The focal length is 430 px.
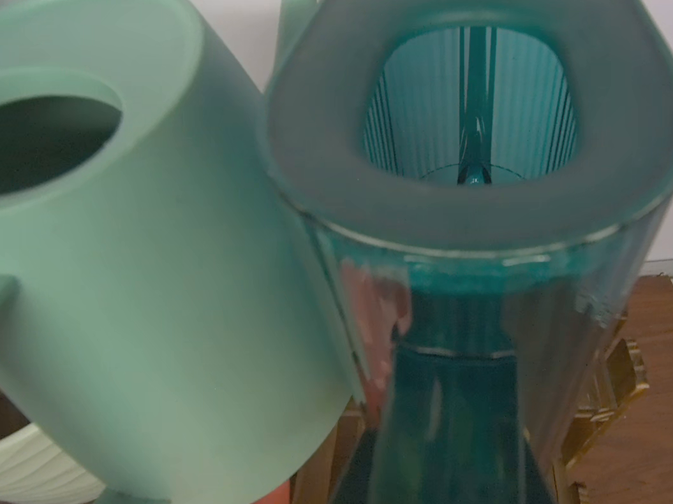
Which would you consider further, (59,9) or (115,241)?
(59,9)

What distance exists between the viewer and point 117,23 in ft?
0.464

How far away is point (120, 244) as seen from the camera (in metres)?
0.127

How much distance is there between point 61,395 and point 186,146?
82mm

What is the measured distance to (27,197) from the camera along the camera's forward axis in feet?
0.384

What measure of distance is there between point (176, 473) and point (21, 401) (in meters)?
0.057

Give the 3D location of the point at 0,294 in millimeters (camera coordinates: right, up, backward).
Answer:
(-77, -8, -124)

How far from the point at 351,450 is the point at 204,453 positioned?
11.2 cm

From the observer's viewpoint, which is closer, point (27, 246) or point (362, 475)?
point (362, 475)

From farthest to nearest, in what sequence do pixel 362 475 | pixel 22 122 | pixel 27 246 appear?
pixel 22 122 → pixel 27 246 → pixel 362 475

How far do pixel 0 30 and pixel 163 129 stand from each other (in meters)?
0.069

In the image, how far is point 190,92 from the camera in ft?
0.411

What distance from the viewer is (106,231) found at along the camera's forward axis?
0.408ft

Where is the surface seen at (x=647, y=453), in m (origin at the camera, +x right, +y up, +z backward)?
(0.331, -0.203, -0.420)

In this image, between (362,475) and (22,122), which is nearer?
(362,475)

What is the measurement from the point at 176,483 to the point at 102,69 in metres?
0.144

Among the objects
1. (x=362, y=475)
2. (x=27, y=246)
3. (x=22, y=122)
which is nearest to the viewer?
(x=362, y=475)

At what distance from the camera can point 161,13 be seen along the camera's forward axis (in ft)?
0.460

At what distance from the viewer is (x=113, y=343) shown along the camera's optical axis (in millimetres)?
143

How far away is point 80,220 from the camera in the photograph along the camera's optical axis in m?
0.120

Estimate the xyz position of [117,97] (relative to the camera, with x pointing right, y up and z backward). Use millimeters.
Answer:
(-57, 40, -129)

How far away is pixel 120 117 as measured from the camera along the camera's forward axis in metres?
0.135

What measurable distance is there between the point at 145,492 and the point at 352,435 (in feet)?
0.587
